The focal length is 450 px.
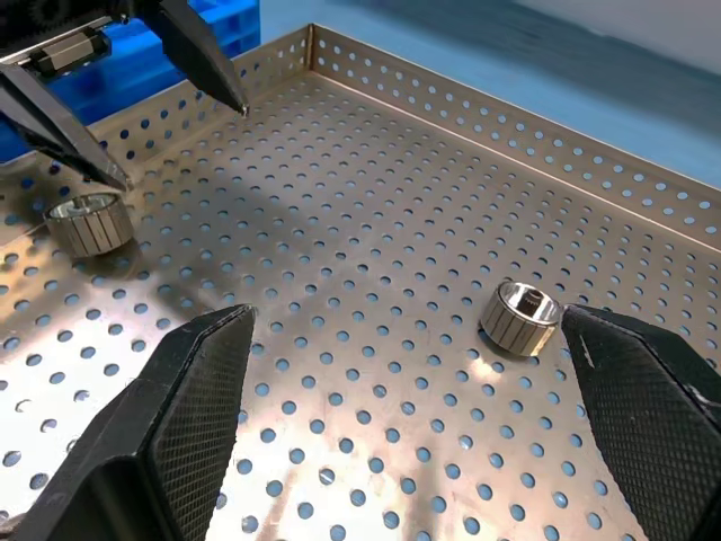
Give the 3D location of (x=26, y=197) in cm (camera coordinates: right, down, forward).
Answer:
(-17.2, -3.8, 22.9)

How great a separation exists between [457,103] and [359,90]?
0.286 ft

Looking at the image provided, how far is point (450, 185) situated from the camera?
317 mm

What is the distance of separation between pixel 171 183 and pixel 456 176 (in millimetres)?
197

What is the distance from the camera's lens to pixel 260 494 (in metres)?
0.175

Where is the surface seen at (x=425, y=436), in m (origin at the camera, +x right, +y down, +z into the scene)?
(0.032, 0.075, 0.200)

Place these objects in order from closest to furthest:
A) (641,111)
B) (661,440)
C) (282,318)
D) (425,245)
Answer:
(661,440) < (282,318) < (425,245) < (641,111)

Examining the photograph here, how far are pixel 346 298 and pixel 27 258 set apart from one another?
167mm

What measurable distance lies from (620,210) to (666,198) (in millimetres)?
29

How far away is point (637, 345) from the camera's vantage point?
7.4 cm

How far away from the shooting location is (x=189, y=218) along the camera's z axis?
0.861ft

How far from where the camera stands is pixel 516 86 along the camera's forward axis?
42.4cm

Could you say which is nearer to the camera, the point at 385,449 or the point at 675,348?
the point at 675,348

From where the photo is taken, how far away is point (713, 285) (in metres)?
0.289

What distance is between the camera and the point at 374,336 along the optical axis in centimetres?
22.9

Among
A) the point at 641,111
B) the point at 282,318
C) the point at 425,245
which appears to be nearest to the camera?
the point at 282,318

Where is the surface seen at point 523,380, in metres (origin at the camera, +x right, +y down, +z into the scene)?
(0.086, 0.056, 0.226)

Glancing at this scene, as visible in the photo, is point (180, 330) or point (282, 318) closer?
point (180, 330)

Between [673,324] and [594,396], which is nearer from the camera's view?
[594,396]

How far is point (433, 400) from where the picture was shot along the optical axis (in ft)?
0.693

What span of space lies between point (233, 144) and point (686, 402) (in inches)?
11.92

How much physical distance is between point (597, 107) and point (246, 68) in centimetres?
32.5

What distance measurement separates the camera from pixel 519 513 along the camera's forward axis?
0.186 m
